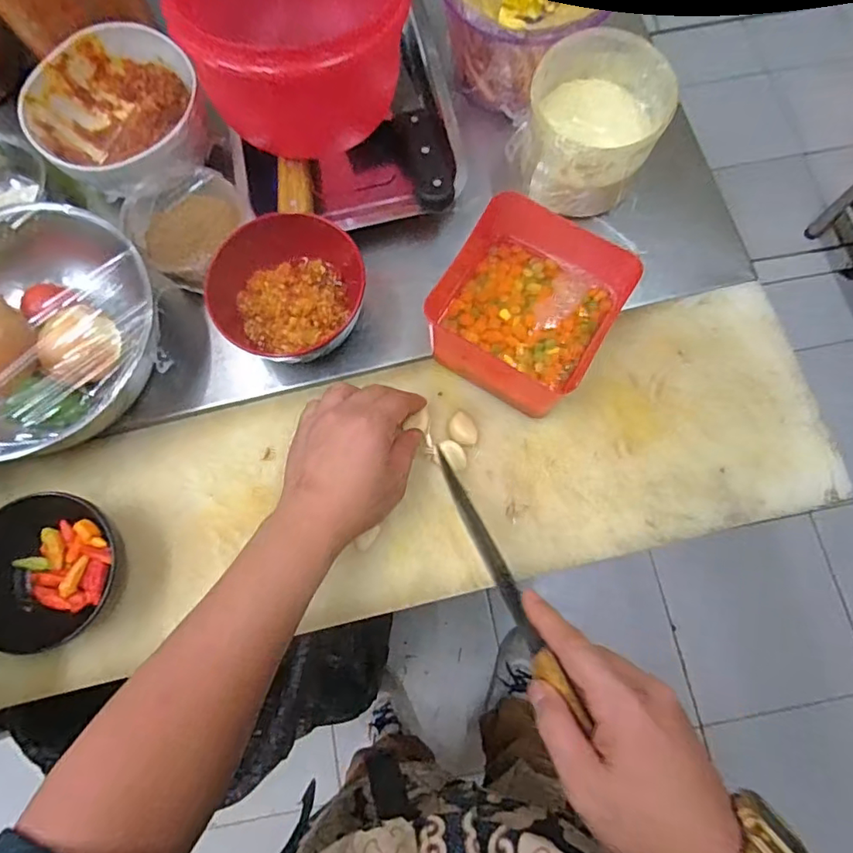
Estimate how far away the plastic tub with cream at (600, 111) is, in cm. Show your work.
Opposite edges: (600, 27), (600, 215)
True span: about 16.2 cm
Span in the image = 215 - 27 = 188 px
Focal length: about 550 px
Depth = focal length * true span / span in the image = 550 * 16.2 / 188 = 47.4 cm
